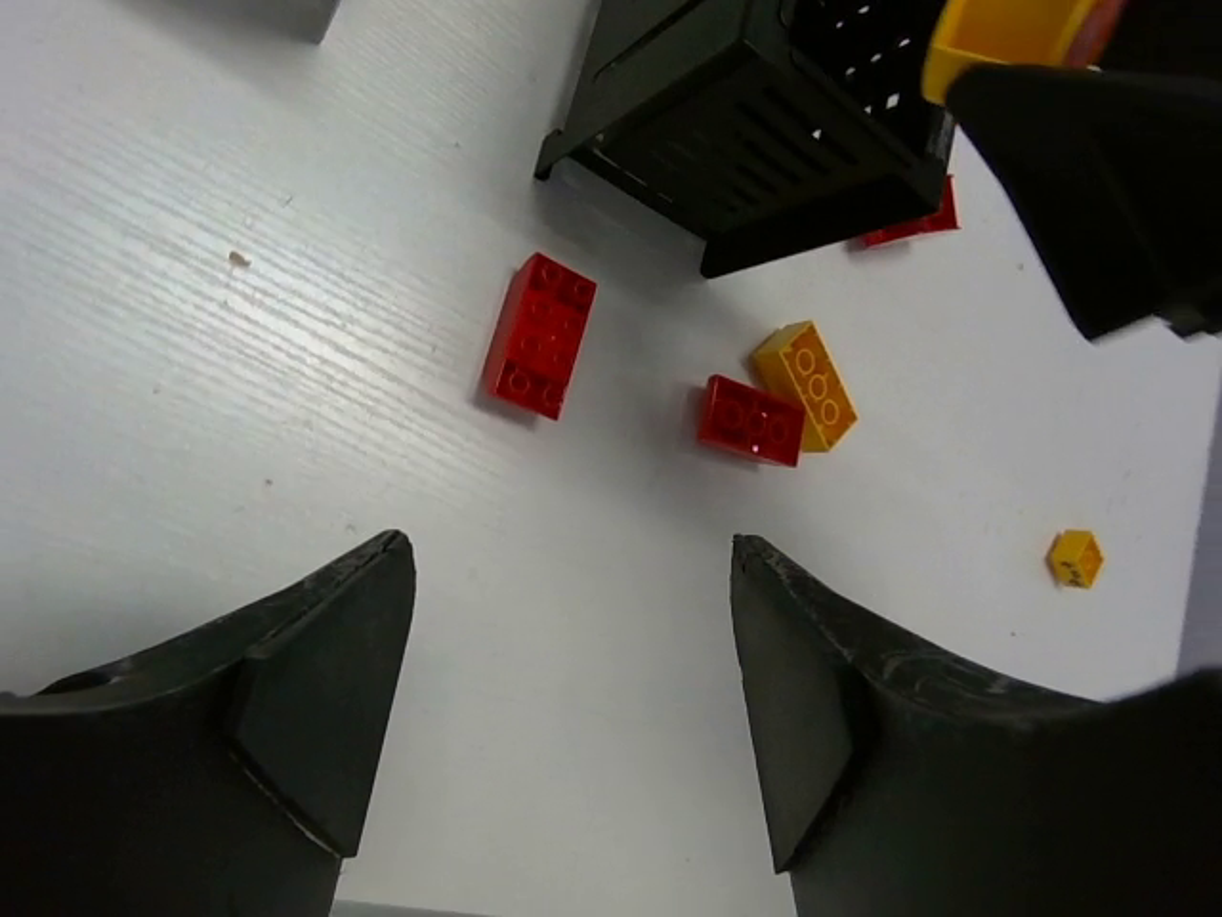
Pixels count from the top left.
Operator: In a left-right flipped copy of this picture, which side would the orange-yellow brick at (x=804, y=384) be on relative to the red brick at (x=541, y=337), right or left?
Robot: Left.
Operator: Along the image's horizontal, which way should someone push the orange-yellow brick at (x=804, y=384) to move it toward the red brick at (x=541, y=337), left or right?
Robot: Left.
